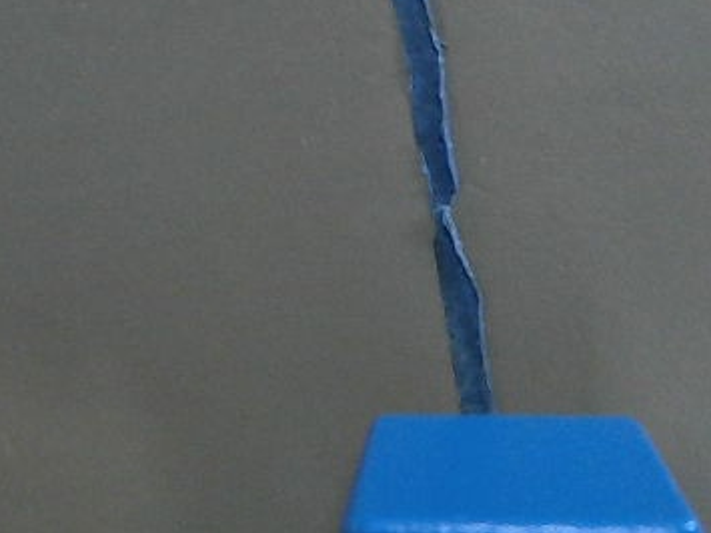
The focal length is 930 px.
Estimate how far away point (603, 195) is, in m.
0.200
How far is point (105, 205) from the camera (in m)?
0.212
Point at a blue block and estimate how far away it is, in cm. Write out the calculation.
Location: (479, 515)
Edges: (347, 516), (693, 516)
Apparent span = 693 - 347 = 346 px
Real span ≈ 4.5 cm
Depth = focal length · real span / apparent span = 930 · 4.5 / 346 = 12.1 cm
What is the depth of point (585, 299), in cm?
20.1
